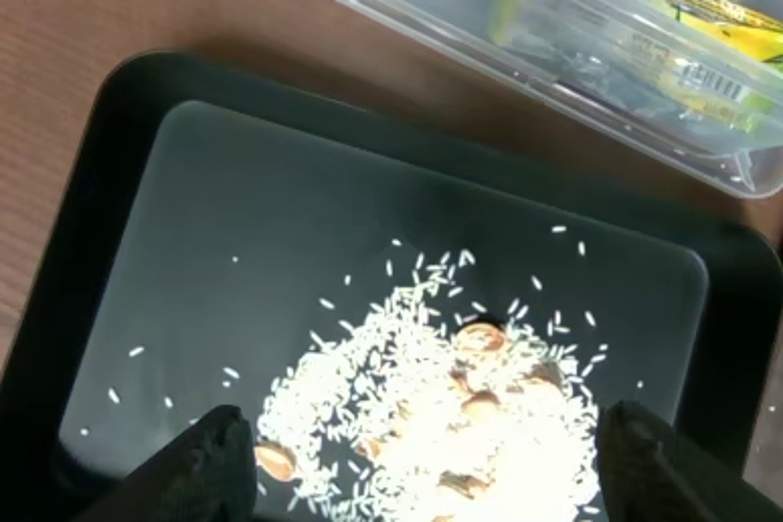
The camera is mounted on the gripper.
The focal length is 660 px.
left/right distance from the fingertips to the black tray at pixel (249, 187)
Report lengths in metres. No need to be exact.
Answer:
0.07 metres to the left
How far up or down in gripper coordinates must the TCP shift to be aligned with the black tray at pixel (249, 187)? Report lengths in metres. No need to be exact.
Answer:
0.04 metres down
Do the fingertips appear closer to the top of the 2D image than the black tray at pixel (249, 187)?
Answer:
no
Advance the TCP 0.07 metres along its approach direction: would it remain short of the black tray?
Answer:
yes
